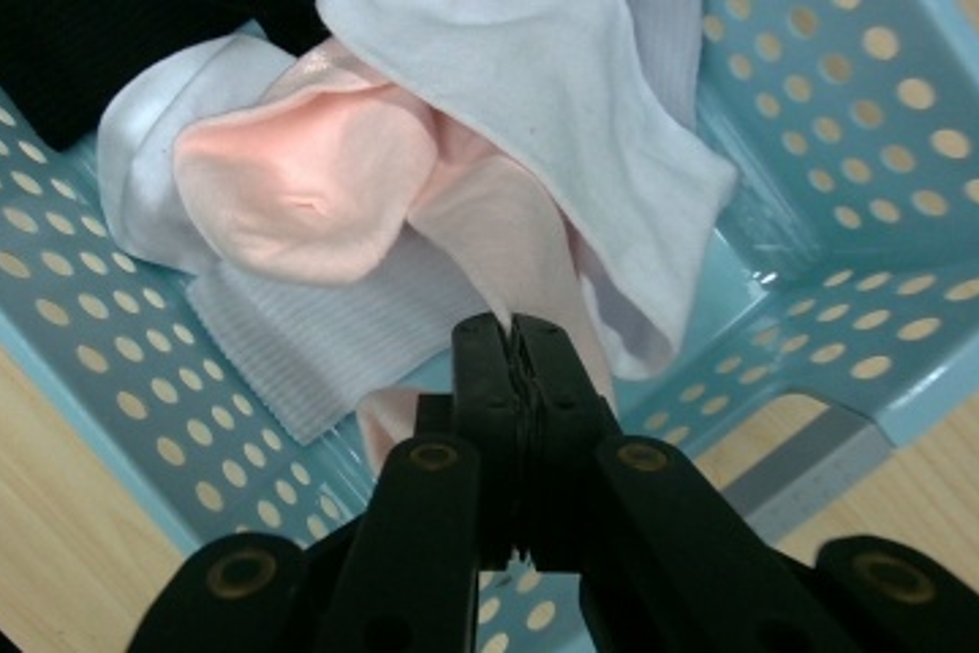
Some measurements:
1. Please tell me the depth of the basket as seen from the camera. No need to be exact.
17 centimetres
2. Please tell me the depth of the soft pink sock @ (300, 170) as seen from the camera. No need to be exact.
17 centimetres
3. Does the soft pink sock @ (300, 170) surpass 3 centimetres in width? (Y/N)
Y
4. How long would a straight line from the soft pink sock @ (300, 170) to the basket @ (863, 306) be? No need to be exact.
17 centimetres
